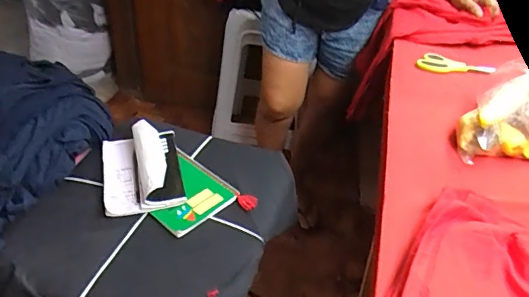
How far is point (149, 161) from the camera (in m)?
0.831
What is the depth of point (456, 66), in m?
0.894
